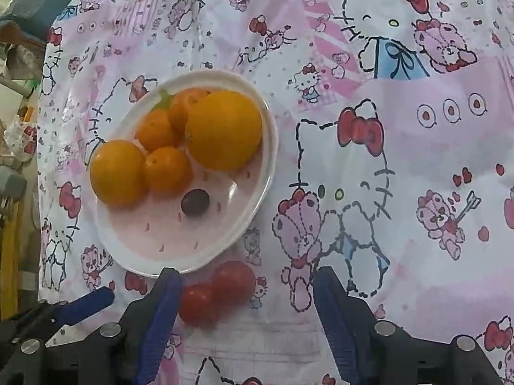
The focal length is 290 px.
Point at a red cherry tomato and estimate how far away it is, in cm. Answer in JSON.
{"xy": [233, 281], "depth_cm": 19.5}
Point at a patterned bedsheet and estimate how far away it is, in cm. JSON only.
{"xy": [437, 48], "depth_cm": 17.2}
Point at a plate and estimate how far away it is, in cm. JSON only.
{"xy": [150, 236], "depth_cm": 25.6}
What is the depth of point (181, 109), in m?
0.245
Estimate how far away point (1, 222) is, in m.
1.486
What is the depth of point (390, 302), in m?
0.153
